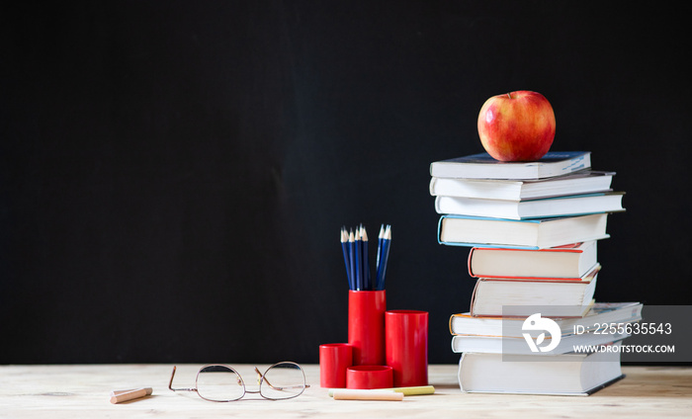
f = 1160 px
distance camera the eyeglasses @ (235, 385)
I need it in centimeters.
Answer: Its depth is about 128.2 cm.
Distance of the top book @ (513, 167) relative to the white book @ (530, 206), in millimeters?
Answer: About 43 mm.
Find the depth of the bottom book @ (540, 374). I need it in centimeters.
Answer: Depth: 120.5 cm.
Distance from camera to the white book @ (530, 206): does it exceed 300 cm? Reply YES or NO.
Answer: NO
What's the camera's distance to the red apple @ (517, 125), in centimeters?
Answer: It's roughly 120.2 cm from the lens.
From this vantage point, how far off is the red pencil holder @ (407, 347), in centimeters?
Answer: It's 123.5 cm away.
